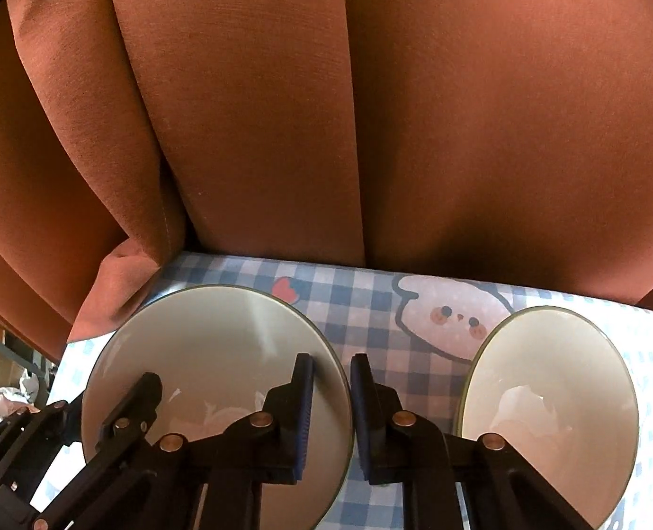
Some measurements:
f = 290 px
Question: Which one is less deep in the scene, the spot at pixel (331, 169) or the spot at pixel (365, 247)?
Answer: The spot at pixel (331, 169)

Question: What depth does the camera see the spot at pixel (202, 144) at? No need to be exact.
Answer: 13 cm

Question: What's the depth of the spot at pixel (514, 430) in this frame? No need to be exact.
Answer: 12 cm

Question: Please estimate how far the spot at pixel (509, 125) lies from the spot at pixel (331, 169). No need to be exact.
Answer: 10 cm

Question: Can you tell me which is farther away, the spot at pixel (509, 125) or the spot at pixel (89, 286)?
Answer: The spot at pixel (89, 286)

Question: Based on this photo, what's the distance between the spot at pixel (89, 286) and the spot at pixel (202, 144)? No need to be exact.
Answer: 25 cm

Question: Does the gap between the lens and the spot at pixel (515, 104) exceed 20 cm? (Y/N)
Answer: N

